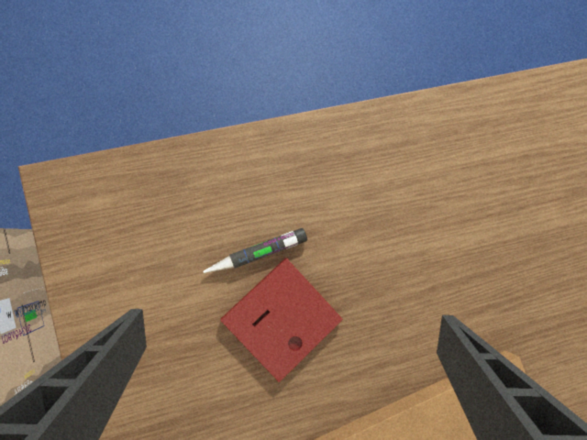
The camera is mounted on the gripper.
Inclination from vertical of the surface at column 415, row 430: 90°
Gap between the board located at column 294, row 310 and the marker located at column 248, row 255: 0.009 meters
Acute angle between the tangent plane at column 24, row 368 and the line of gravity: 0°
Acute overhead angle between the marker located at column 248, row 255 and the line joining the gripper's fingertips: 21°
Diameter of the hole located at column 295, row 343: 0.015 meters
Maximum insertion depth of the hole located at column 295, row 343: 0.006 meters
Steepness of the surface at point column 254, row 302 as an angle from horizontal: 0°
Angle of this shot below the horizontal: 82°
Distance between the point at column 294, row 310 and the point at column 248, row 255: 0.077 meters
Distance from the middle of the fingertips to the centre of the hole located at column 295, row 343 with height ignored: 0.093 meters
